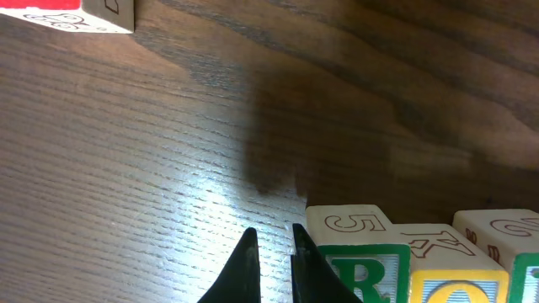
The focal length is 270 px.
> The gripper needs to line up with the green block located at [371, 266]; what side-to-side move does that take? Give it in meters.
0.032 right
